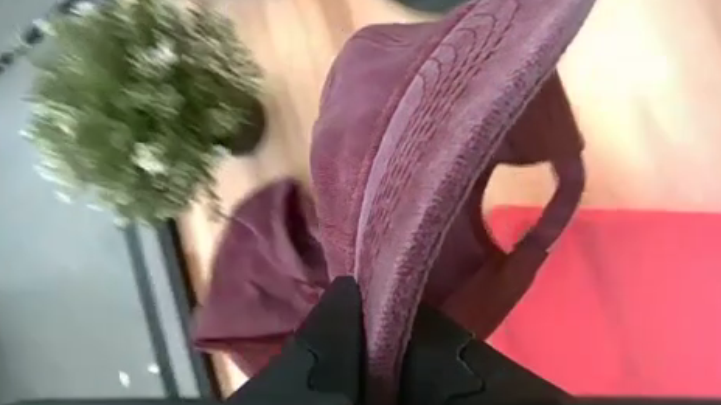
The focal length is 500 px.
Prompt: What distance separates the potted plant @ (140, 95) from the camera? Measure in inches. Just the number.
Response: 13.7

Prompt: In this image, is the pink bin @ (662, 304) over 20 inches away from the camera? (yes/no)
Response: No.

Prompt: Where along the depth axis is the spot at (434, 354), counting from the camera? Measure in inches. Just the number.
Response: 2.8

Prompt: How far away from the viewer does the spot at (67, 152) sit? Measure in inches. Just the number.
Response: 13.6

